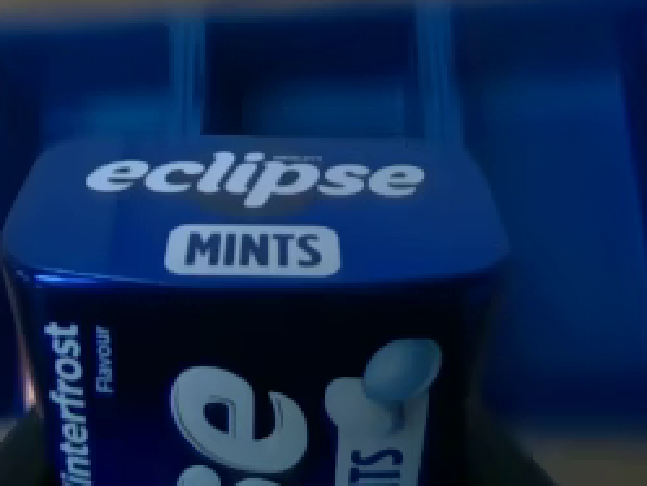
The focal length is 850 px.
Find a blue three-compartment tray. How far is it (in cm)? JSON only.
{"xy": [552, 76], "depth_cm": 39.3}
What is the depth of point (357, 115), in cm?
40.3
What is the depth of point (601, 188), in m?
0.383
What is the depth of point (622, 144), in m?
0.389
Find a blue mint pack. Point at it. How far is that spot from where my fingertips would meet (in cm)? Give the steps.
Where the fingertips would meet: at (281, 386), depth ≈ 9.9 cm
Blue mint pack: at (250, 274), depth ≈ 5.9 cm
Ahead = object depth - fingertip depth = 5.9 - 9.9 = -4.0 cm
Right of the fingertips ≈ -0.2 cm
Down from the fingertips ≈ -2.0 cm
Straight-line distance = √(ahead² + right² + down²) = √((-4.0)² + (-0.2)² + (-2.0)²) = 4.5 cm
